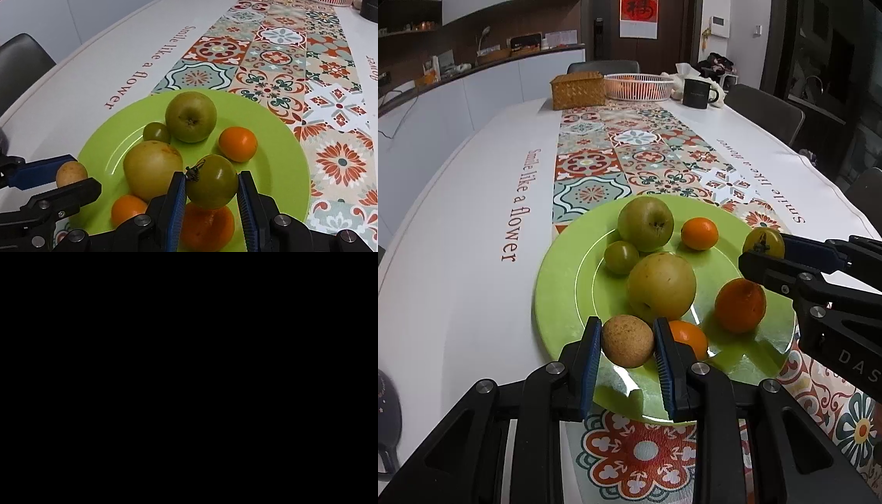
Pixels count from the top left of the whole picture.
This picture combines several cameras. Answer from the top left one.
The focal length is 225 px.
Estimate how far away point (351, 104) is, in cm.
25.8
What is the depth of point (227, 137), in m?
0.20
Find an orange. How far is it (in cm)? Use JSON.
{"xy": [208, 227], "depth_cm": 13.1}
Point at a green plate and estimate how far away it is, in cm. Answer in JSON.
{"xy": [285, 154], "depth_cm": 19.2}
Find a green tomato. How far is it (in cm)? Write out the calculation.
Pixel: (213, 185)
Edge pixels: (186, 182), (238, 181)
Size in pixels = √((238 - 186)² + (182 - 181)²) = 52 px
True size ≈ 2.6 cm
Distance from the camera = focal length × true size / size in pixels = 225 × 2.6 / 52 = 11.2 cm
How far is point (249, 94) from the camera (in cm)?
28.2
